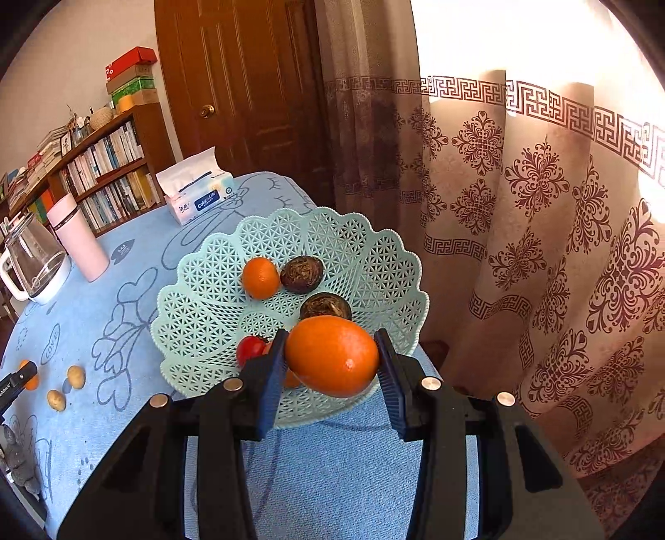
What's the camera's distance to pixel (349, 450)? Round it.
Approximately 13 cm.
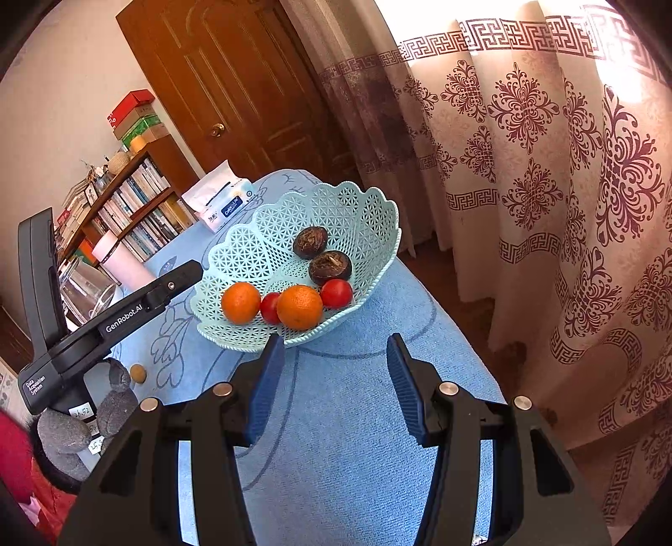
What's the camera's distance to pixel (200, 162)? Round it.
Approximately 118 cm.
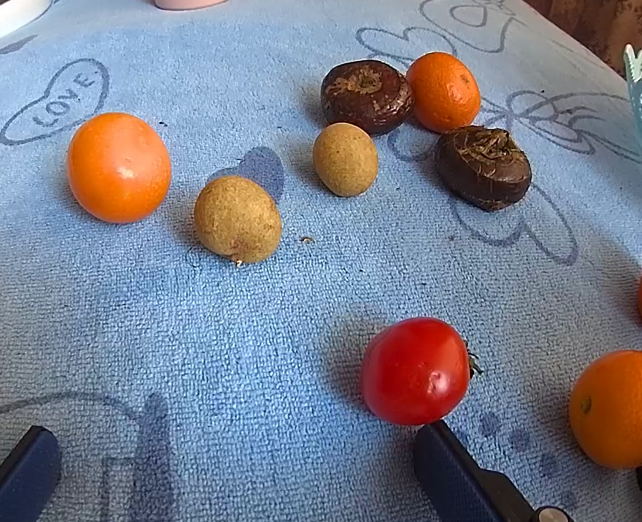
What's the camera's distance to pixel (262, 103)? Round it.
Approximately 20 cm.
